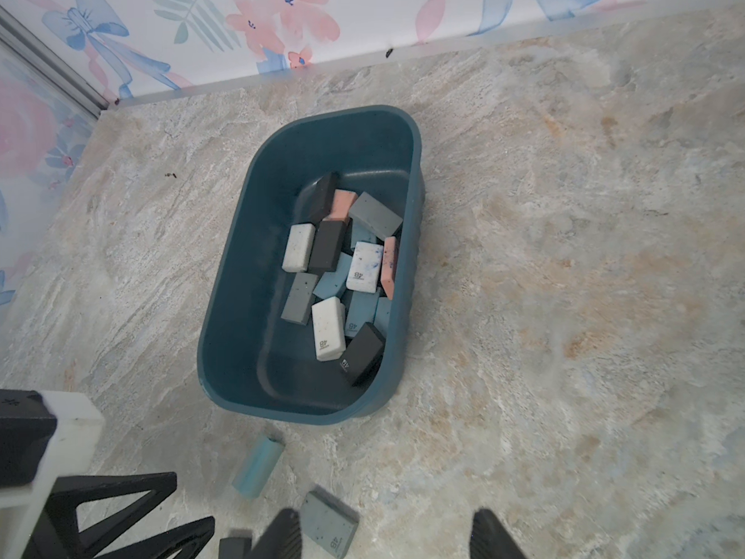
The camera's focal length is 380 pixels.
Right now, the block eraser at pixel (365, 266) is 24.2cm from the gripper tips.
The axial distance from the jaws to the white eraser at pixel (302, 231) is 30.1cm.
The horizontal offset in the image from the tool tip to the black eraser at pixel (362, 356) is 2.3cm to the left.
Relative to my fingers, the white eraser at pixel (302, 231) is on my left.
